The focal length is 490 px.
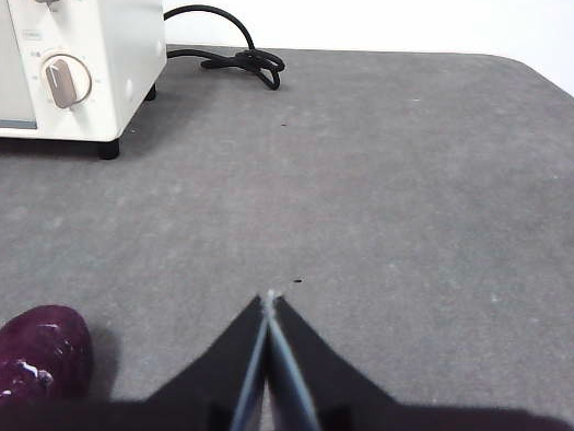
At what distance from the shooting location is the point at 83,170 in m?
0.416

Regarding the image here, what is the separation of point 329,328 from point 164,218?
0.154 meters

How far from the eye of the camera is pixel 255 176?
1.397ft

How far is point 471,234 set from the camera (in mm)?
373

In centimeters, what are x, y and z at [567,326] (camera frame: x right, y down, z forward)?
(16.7, 6.6, 30.1)

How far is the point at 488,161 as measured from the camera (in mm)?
474

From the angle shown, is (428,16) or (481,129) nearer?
(481,129)

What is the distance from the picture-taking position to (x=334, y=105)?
0.574 meters

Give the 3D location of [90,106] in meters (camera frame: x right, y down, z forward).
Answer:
(-0.155, -0.086, 0.384)

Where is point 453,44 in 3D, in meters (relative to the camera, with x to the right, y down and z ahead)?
(0.249, -0.257, 0.748)

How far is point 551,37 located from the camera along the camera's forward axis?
73.4cm

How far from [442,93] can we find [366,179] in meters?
0.259

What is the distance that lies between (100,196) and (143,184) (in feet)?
0.118

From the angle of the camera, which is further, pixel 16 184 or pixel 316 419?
pixel 16 184

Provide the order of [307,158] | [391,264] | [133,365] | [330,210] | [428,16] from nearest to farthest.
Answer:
[133,365], [391,264], [330,210], [307,158], [428,16]

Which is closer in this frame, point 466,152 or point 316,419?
point 316,419

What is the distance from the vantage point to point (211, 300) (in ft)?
0.981

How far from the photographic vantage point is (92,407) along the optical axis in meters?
0.056

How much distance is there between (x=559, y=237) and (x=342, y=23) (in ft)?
1.584

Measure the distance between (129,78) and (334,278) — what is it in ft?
0.832

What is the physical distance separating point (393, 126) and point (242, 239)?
0.257m

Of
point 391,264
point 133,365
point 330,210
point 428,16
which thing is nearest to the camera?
point 133,365

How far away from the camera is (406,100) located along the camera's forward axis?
1.964ft
